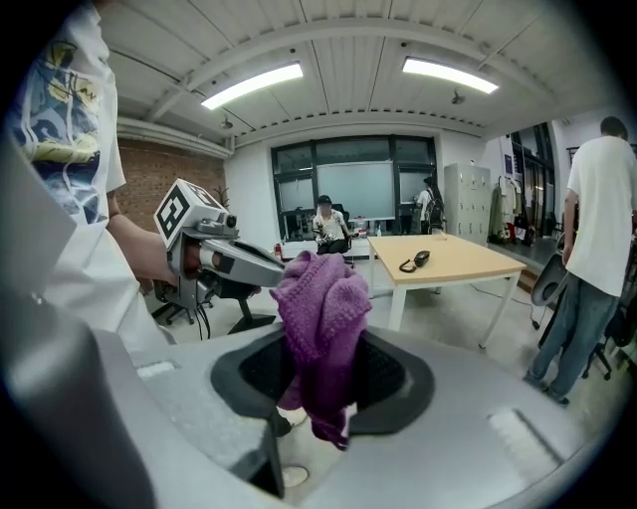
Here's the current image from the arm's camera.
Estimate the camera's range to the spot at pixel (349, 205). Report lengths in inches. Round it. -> 119 in
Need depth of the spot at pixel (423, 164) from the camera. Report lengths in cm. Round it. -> 251 cm
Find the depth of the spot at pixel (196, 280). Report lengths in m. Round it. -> 0.15 m
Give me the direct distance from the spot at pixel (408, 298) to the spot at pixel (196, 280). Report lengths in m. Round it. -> 1.96 m
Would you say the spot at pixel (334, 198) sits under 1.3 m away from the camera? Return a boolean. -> False
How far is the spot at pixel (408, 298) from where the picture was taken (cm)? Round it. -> 161 cm
